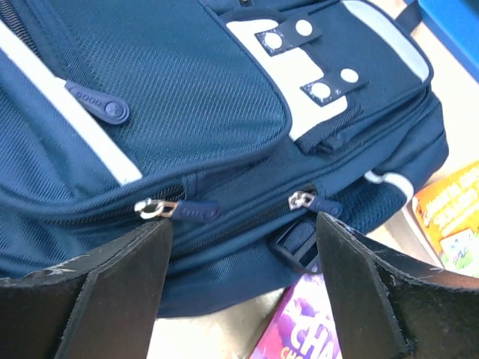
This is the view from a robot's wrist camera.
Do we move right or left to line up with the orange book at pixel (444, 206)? right
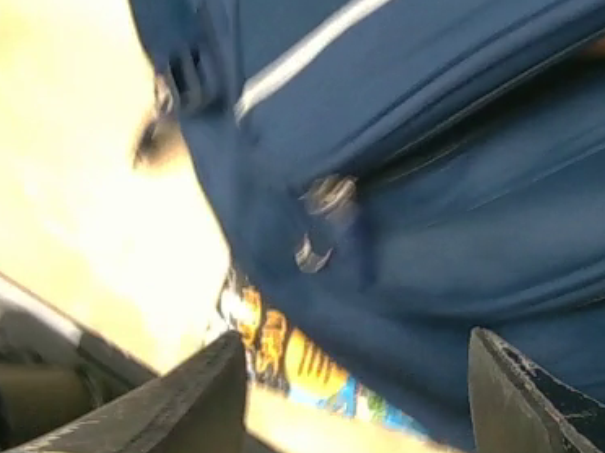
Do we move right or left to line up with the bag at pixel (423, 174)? right
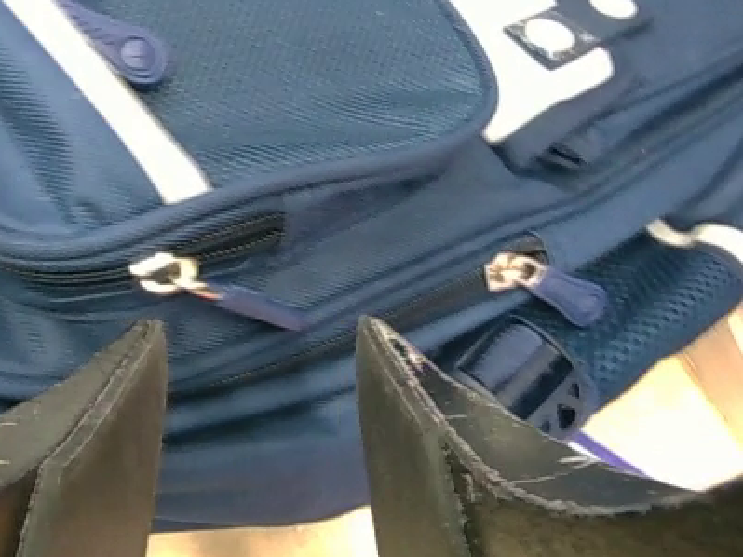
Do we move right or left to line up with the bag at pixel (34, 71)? left
